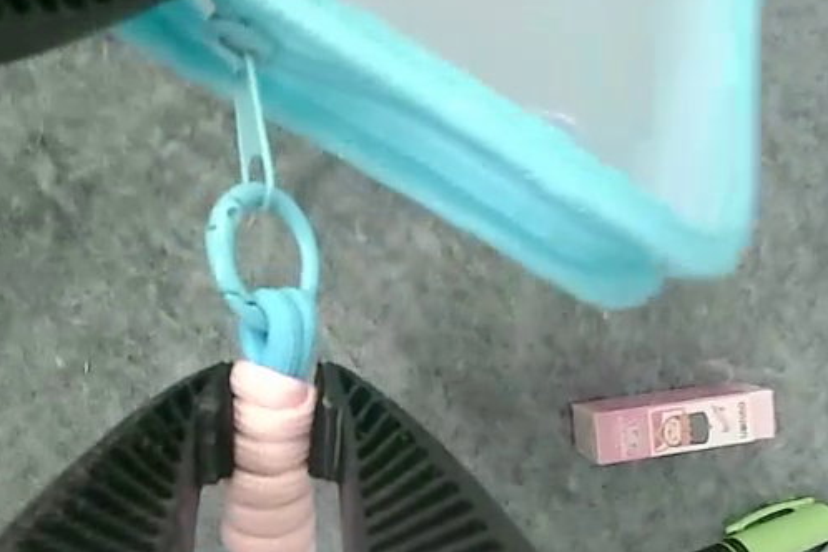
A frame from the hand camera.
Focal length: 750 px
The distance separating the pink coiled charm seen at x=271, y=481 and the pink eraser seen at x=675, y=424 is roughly 15.6 centimeters.
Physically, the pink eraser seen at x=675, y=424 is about 6.2 centimeters in length.
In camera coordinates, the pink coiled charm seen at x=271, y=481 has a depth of 12.5 centimeters.
